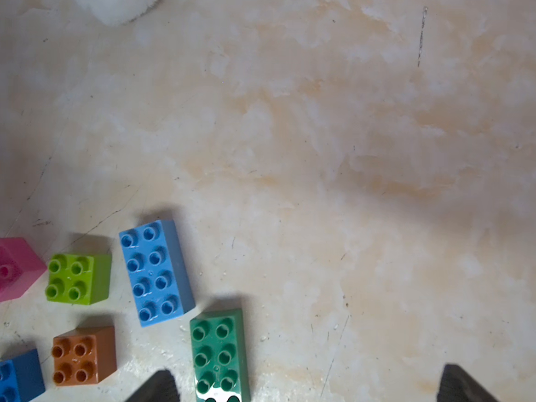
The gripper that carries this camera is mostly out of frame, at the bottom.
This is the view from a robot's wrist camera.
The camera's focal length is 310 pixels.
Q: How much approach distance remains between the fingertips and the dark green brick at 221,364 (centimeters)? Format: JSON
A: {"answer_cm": 8.2}
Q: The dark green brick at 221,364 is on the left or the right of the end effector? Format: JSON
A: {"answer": "left"}
